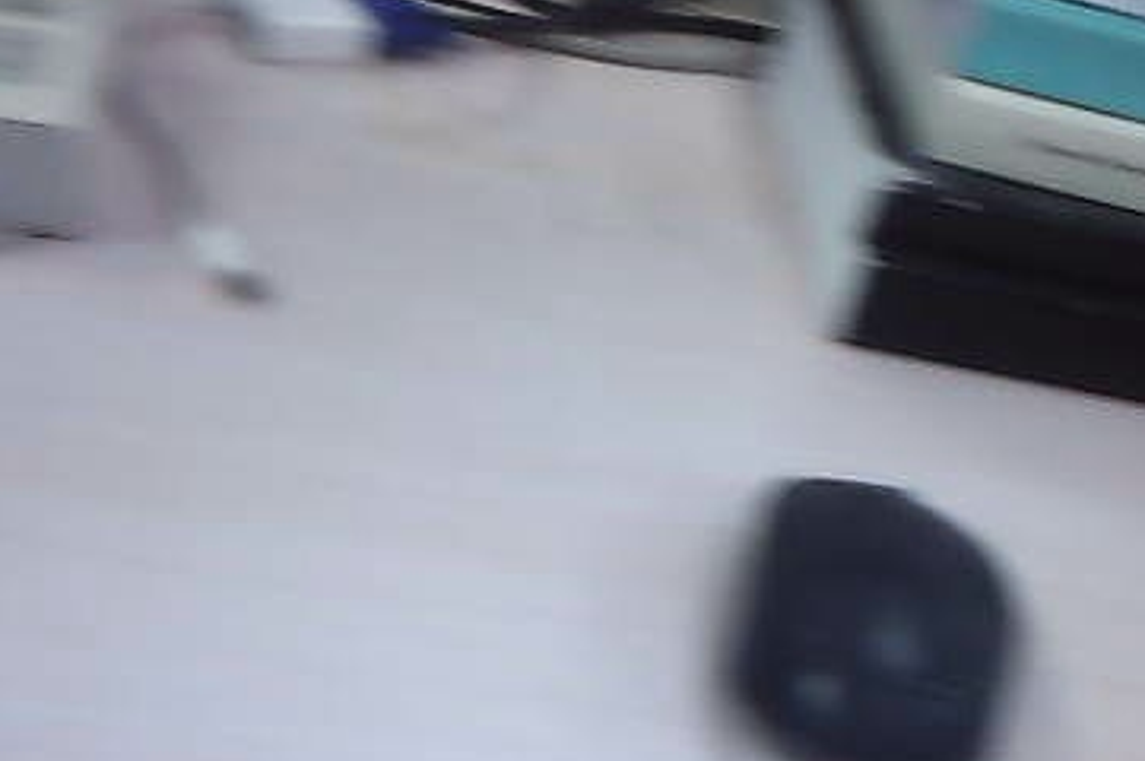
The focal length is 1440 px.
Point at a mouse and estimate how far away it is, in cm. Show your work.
Location: (876, 610)
Endpoints: (736, 610), (1011, 656)
Apparent span = √((1011 - 736)² + (656 - 610)²) = 279 px
Physical span ≈ 5.8 cm
Depth = focal length × physical span / apparent span = 1440 × 5.8 / 279 = 29.9 cm
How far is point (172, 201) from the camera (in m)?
0.407
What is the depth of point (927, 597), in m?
0.298
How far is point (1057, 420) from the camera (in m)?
0.444
